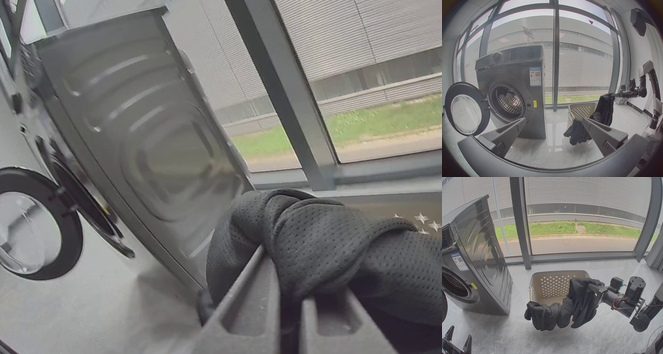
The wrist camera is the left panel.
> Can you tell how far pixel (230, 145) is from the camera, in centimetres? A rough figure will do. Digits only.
78
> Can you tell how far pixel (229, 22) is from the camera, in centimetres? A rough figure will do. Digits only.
74
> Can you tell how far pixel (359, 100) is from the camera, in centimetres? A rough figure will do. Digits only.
69
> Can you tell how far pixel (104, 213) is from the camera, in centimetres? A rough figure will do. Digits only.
64
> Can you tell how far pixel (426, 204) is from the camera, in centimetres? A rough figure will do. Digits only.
29
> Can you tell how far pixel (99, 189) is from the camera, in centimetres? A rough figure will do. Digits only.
51
